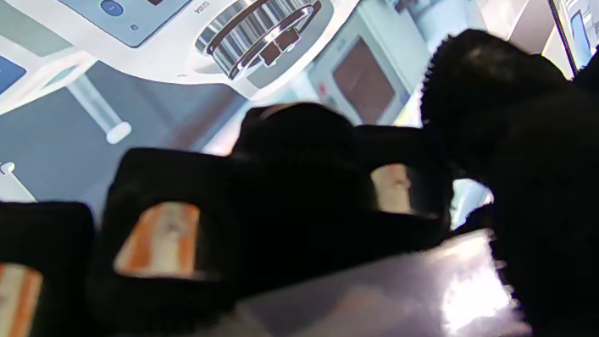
distance the point at (x=83, y=3) and the point at (x=64, y=167)
(A) 0.228 m (B) 0.118 m
(A) 0.228 m
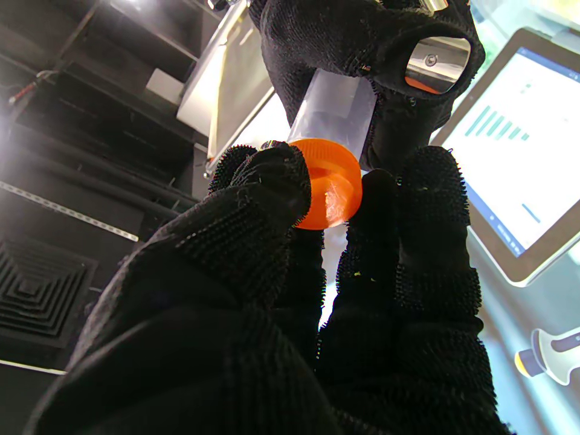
distance the point at (x=74, y=245) and the point at (x=248, y=40)
(A) 0.649 m (B) 1.035 m (C) 0.406 m (D) 1.653 m
(D) 1.653 m
